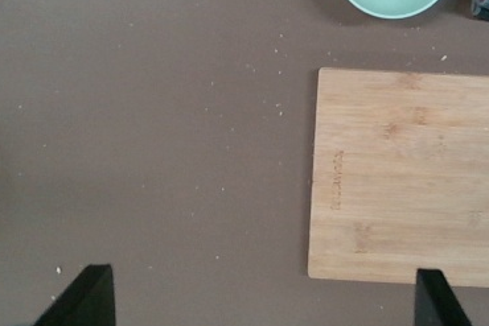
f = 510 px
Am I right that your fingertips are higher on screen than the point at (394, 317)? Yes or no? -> yes
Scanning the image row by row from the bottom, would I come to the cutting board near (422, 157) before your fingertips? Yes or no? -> no
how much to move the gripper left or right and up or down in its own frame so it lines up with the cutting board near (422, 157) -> right by 5.6 inches, down by 2.1 inches
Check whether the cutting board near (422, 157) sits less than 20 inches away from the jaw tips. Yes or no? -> yes
